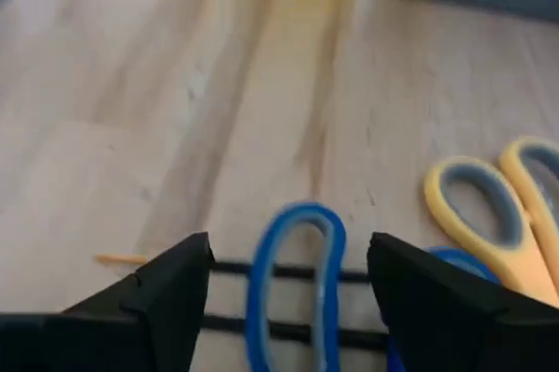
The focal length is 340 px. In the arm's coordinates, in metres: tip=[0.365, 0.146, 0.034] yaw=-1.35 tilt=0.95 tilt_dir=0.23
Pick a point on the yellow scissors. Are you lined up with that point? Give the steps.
Yellow scissors: pixel (535, 259)
Going straight down, the gripper lands at: (284, 280)
Gap right in the image ≈ 0.100 m
Gap up in the image ≈ 0.004 m
Image right, in the arm's axes = (cos(yaw), sin(yaw)) = (cos(-1.35), sin(-1.35)) = (0.219, -0.976)
Image up, in the arm's axes = (-sin(yaw), cos(yaw)) = (0.976, 0.219)
Move = gap right · image right + gap up · image up = 0.100 · (0.219, -0.976) + 0.004 · (0.976, 0.219) = (0.026, -0.097) m
New position = tip + move = (0.365, 0.146) + (0.026, -0.097) = (0.391, 0.049) m
Distance to move = √(0.026² + (-0.097)²) = 0.100 m
Lined up (within 0.02 m)? 0.100 ≥ 0.02, so no
